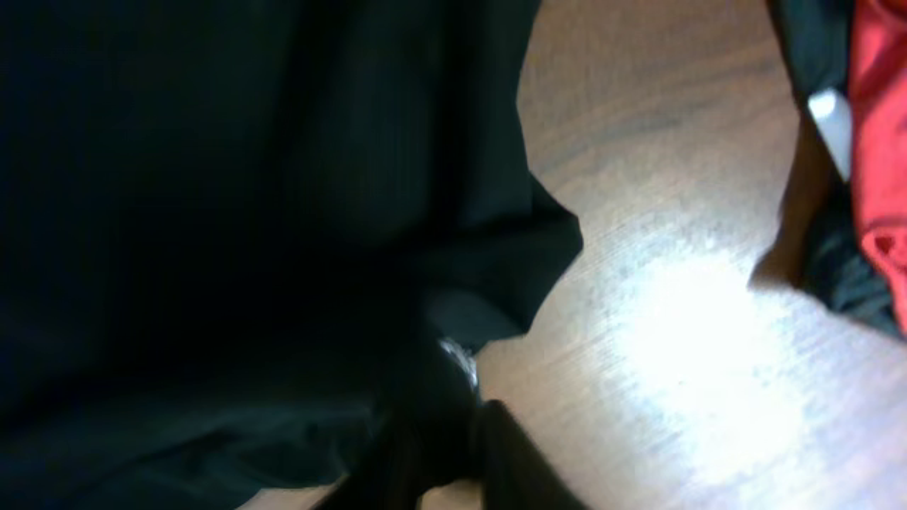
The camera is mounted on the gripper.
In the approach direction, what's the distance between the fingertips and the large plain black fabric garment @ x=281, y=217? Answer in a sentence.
Only counting the approach direction, the large plain black fabric garment @ x=281, y=217 is forward of the fingertip plane by 4.3 inches.
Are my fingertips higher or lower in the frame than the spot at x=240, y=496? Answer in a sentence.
The fingertips are higher in the frame.
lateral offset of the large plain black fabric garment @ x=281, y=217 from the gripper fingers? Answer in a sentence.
The sideways correction needed to align the end effector with the large plain black fabric garment @ x=281, y=217 is 2.8 inches to the left.
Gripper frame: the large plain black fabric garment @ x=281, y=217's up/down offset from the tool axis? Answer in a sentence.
Viewed through the wrist-mounted camera, the large plain black fabric garment @ x=281, y=217 is displaced vertically from the gripper's boresight by 0.2 inches up.
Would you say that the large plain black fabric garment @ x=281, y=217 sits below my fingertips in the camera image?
No.
